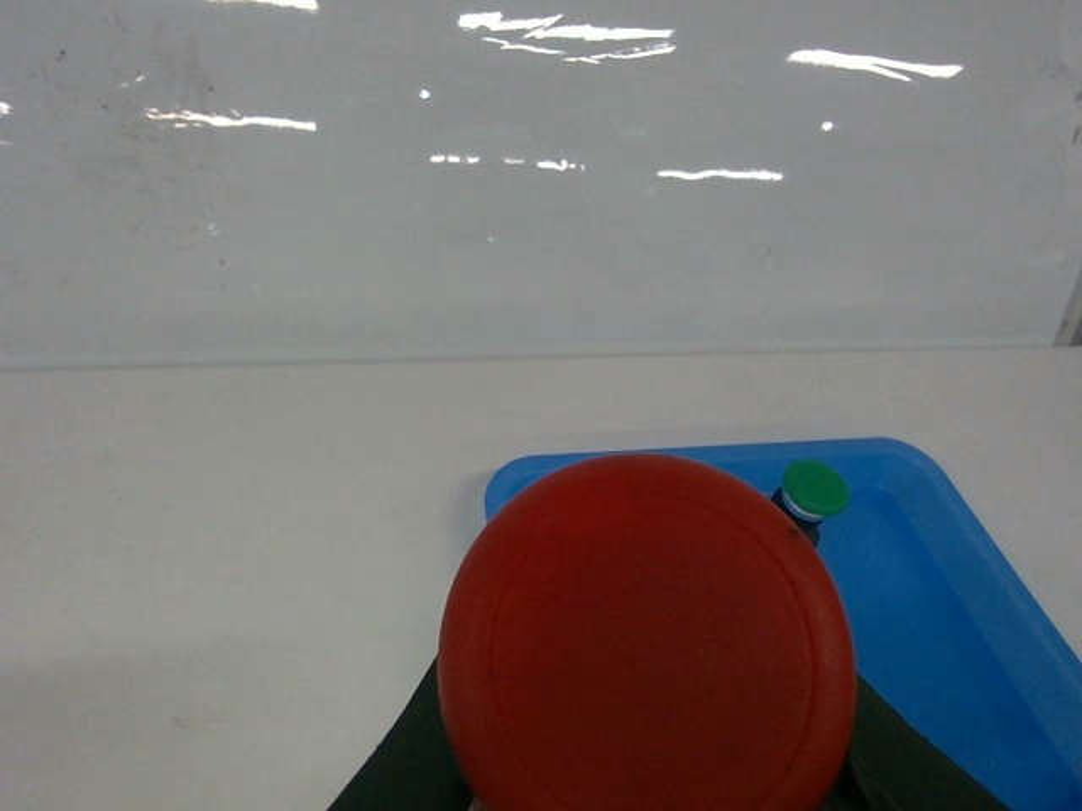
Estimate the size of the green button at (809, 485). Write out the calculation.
Physical span ≈ 3.7 cm
Opposite edges: (785, 477), (847, 498)
Span in pixels = √((847 - 785)² + (498 - 477)²) = 65 px
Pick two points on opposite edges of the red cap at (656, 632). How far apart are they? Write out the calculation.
Physical span ≈ 3.8 cm
Opposite edges: (442, 632), (849, 632)
Span in pixels = 849 - 442 = 407 px
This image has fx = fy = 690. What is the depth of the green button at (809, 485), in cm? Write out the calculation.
Depth = focal length × physical span / span in pixels = 690 × 3.7 / 65 = 39.3 cm
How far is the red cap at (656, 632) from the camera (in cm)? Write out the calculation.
Depth = focal length × physical span / span in pixels = 690 × 3.8 / 407 = 6.4 cm
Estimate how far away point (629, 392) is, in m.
0.536
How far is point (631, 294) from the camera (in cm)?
55.8
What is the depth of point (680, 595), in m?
0.067
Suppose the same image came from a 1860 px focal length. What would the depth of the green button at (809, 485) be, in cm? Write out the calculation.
Depth = focal length × physical span / span in pixels = 1860 × 3.7 / 65 = 105.9 cm
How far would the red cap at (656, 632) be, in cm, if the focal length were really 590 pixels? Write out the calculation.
Depth = focal length × physical span / span in pixels = 590 × 3.8 / 407 = 5.5 cm
